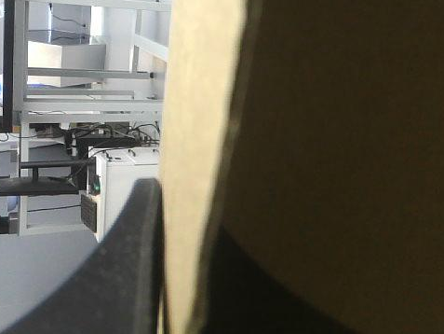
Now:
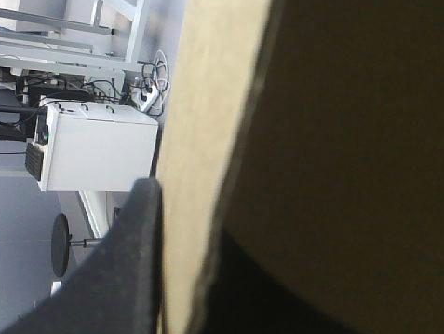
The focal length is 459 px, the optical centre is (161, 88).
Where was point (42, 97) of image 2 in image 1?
[90, 148]
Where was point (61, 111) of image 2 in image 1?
[110, 159]
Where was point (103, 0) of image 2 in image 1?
[139, 46]
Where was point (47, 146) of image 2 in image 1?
[100, 196]
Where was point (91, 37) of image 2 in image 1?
[132, 84]
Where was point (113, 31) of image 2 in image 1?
[151, 74]
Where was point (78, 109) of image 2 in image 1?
[126, 156]
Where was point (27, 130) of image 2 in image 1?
[79, 182]
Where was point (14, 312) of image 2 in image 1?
out of view
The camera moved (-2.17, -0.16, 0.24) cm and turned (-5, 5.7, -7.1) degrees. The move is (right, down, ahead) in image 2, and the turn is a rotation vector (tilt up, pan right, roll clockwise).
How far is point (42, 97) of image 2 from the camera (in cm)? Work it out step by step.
Same point in image 1: (90, 148)
Lens distortion: small
Without the rotation = (90, 148) rotated by (5, -5.7, 7.1) degrees = (39, 96)
Disparity in x = 39 - 42 = -3 px, too small to triangulate
Depth ≈ 280.4 cm
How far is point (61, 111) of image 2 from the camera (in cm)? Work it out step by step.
Same point in image 1: (110, 159)
Lens distortion: small
Without the rotation = (110, 159) rotated by (5, -5.7, 7.1) degrees = (58, 110)
Disparity in x = 58 - 61 = -3 px, too small to triangulate
Depth ≈ 247.8 cm
